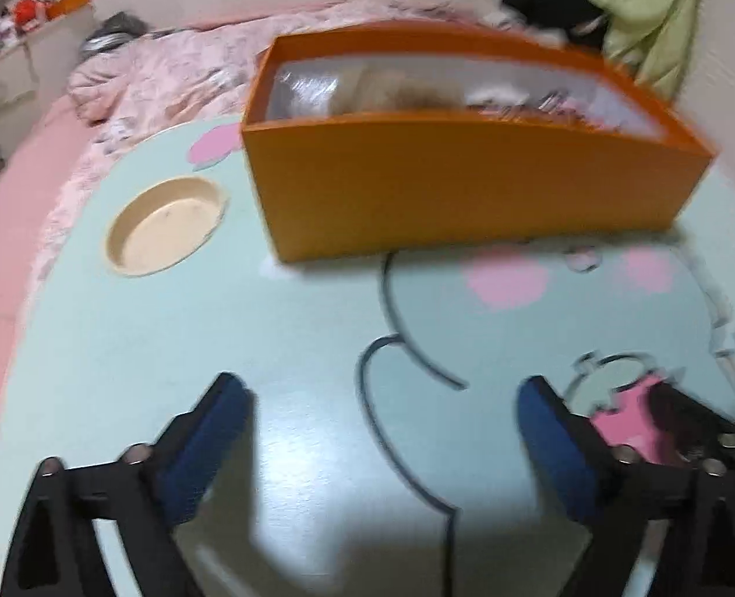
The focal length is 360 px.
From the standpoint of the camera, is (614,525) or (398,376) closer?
(614,525)

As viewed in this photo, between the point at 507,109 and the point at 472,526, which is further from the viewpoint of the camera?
the point at 507,109

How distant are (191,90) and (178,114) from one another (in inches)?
1.91

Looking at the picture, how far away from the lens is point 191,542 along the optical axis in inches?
3.55

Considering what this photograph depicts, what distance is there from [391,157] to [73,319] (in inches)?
6.82

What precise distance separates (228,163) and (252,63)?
0.554 metres

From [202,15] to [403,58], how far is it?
1.251m

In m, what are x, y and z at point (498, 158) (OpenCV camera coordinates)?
(0.048, -0.051, 0.118)

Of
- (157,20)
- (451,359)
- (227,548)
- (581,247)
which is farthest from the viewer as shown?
(157,20)

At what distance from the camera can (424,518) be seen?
9.8 centimetres

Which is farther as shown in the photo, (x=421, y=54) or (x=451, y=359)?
(x=421, y=54)

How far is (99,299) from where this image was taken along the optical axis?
14.6 cm

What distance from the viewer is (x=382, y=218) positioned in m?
0.142

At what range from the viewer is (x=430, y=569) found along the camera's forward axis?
0.087 m

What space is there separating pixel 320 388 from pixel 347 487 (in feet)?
0.119

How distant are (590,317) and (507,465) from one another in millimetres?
78

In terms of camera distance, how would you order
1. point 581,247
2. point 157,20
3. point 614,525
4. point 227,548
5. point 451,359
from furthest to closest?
1. point 157,20
2. point 581,247
3. point 451,359
4. point 227,548
5. point 614,525

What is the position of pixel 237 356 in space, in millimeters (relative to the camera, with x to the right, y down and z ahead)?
(-50, 23, 131)

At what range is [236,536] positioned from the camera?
3.66 inches

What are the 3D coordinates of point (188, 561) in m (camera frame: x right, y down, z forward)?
(-0.061, 0.090, 0.086)

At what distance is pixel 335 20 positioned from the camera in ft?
2.367

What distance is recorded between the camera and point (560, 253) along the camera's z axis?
0.159m

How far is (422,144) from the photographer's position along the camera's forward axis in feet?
0.367
